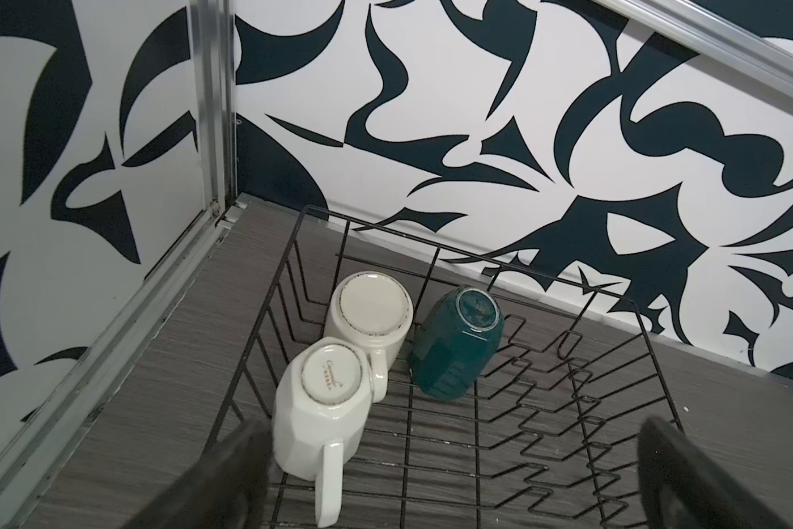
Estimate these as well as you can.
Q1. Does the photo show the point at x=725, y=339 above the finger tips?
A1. yes

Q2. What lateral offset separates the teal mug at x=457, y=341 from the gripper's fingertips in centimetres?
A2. right by 1.1 cm

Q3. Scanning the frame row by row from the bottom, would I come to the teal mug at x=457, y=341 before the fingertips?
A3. no

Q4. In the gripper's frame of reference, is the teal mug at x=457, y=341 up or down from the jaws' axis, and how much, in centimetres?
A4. down by 17.0 cm

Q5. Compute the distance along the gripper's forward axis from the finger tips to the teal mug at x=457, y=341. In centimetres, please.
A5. 21.9 cm

